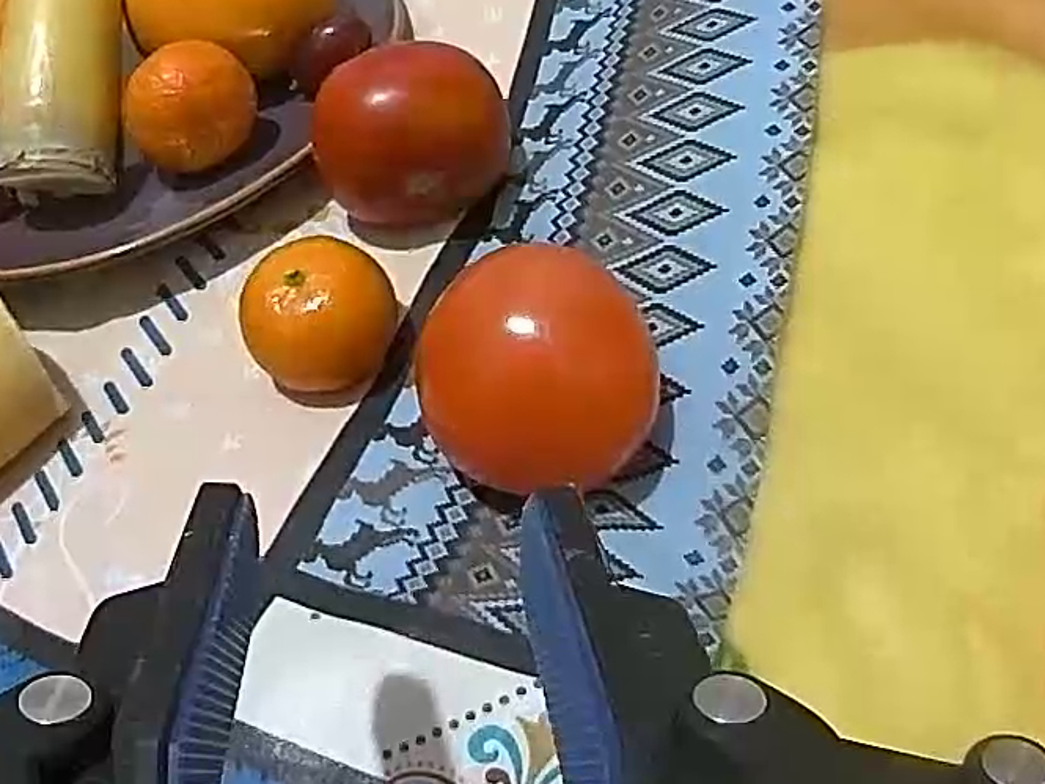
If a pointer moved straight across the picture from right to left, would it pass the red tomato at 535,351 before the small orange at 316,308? yes
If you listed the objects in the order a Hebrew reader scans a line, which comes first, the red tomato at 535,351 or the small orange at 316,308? the red tomato
